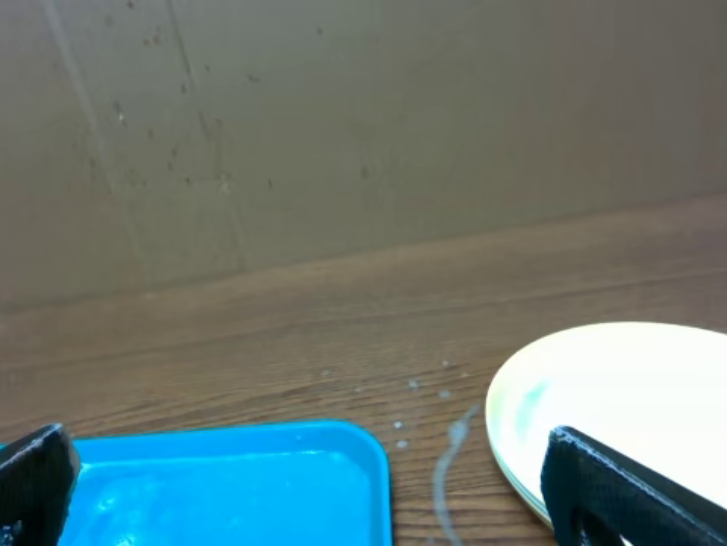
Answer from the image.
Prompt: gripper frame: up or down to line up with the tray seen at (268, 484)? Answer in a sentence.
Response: It's down in the gripper's frame.

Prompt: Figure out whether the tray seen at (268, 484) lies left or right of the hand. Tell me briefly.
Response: The tray seen at (268, 484)? left.

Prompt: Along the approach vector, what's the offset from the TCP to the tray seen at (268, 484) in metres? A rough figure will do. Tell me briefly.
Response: About 0.16 metres.

